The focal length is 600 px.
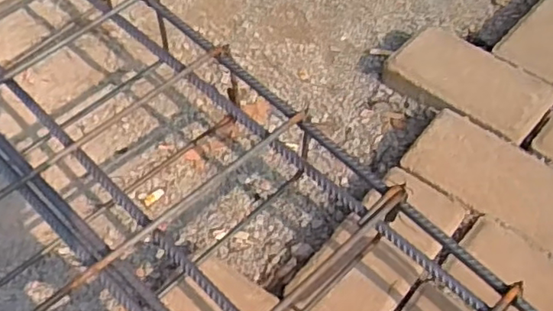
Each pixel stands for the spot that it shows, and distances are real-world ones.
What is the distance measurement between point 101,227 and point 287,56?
357 millimetres

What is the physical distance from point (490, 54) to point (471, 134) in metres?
0.143

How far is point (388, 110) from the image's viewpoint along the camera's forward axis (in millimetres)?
810

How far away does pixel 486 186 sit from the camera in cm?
69.6

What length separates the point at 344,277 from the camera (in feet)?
2.089

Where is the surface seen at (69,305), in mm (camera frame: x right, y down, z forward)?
(-237, 172, 693)

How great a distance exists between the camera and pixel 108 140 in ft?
2.704

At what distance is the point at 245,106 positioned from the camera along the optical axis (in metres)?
0.836

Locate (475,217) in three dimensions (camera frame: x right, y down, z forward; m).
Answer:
(0.229, 0.071, 0.673)

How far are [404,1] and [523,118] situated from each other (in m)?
0.308

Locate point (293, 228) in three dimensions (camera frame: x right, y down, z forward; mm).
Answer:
(21, 89, 721)

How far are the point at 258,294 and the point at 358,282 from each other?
0.353 feet

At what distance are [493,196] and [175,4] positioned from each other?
0.582 m

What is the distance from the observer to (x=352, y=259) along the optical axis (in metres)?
0.628

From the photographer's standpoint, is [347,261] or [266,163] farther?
[266,163]

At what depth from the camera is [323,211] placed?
725mm

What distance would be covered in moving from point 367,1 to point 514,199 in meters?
0.416

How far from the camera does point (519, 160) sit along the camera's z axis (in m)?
0.715

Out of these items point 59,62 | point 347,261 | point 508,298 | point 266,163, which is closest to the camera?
point 508,298

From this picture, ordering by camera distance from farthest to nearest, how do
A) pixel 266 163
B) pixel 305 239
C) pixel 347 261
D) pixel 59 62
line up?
1. pixel 59 62
2. pixel 266 163
3. pixel 305 239
4. pixel 347 261

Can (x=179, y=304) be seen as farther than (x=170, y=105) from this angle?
No

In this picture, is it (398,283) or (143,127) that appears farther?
(143,127)

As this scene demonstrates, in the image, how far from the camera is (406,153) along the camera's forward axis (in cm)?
73.2
